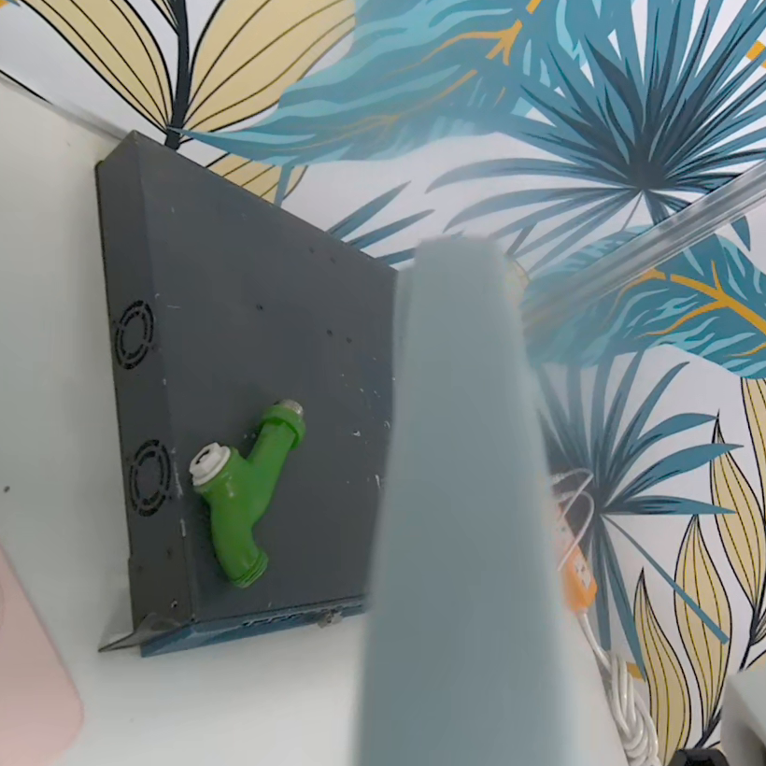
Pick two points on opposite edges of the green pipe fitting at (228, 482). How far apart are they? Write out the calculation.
Actual span: about 4.3 cm
Endpoints: (189, 472), (273, 495)
Span in the image = sqrt((273 - 189)^2 + (495 - 472)^2) = 87 px
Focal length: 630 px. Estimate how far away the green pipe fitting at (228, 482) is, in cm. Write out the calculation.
Distance = focal length * actual span / span in the image = 630 * 4.3 / 87 = 31.1 cm
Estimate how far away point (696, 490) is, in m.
0.758
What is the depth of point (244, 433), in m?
0.364
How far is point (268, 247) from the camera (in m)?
0.457
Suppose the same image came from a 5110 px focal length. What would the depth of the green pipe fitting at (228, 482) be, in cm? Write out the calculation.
Distance = focal length * actual span / span in the image = 5110 * 4.3 / 87 = 252.6 cm
